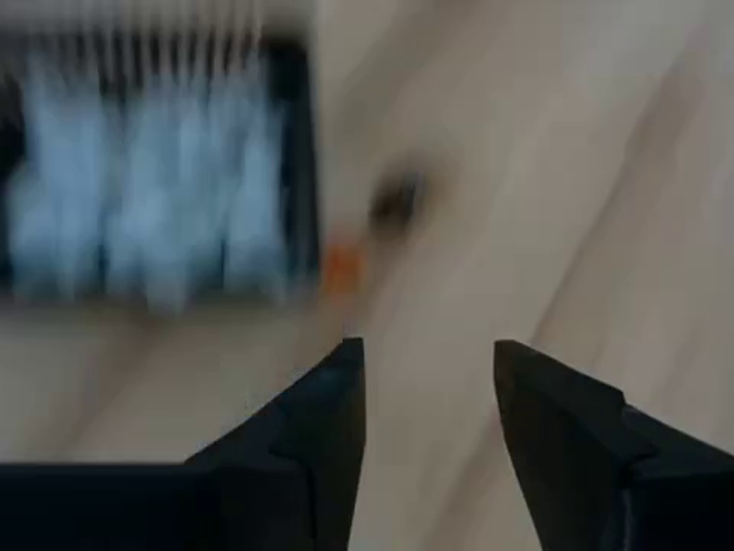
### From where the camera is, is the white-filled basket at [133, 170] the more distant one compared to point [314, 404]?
Yes

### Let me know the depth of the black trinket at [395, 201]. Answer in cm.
24.1 cm

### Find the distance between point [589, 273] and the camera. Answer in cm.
24.2 cm

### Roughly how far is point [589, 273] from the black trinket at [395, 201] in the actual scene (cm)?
10.4 cm

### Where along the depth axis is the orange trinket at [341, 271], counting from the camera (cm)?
22.8 cm

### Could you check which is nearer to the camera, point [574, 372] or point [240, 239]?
Point [574, 372]

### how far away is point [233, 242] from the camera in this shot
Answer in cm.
21.7 cm

